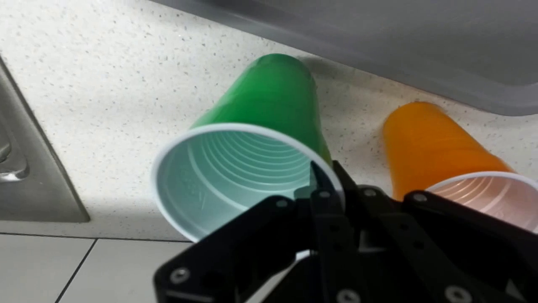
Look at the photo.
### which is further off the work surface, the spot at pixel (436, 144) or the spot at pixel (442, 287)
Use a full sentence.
The one that's higher is the spot at pixel (442, 287).

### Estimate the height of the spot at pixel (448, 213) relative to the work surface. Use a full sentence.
Measured up from the work surface, the spot at pixel (448, 213) is at 18.0 cm.

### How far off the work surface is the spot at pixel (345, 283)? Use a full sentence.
Measured up from the work surface, the spot at pixel (345, 283) is at 21.8 cm.

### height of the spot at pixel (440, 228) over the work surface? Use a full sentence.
Measured up from the work surface, the spot at pixel (440, 228) is at 18.1 cm.

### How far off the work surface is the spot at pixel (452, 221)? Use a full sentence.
Relative to the work surface, the height of the spot at pixel (452, 221) is 18.2 cm.

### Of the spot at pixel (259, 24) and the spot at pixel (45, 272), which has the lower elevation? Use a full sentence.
The one that's lower is the spot at pixel (259, 24).

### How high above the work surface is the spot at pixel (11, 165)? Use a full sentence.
The spot at pixel (11, 165) is 0.0 cm above the work surface.

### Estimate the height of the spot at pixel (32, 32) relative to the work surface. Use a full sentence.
Measured up from the work surface, the spot at pixel (32, 32) is at 0.0 cm.

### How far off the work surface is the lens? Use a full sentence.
The camera is 25.8 cm above the work surface.

